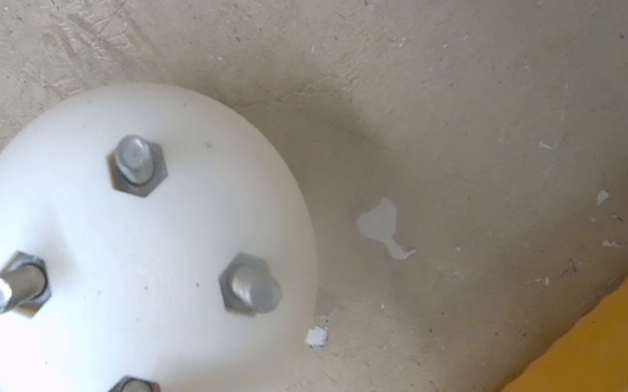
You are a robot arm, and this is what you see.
camera range to the spot at x=587, y=289: 29.2 cm
camera range to the spot at x=523, y=218: 28.3 cm
camera range to the spot at x=82, y=246: 11.8 cm
